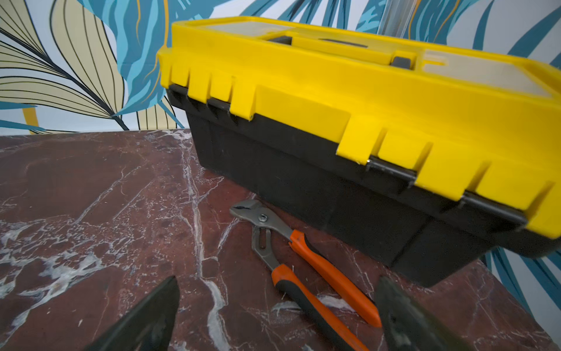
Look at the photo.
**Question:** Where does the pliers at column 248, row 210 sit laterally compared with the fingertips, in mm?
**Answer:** Left by 37 mm

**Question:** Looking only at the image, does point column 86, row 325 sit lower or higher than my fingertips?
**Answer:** Lower

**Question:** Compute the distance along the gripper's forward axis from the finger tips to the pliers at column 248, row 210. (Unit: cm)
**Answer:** Around 14.2 cm

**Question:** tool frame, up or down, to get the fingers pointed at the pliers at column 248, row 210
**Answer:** Down

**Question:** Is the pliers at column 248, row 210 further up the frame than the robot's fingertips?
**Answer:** Yes

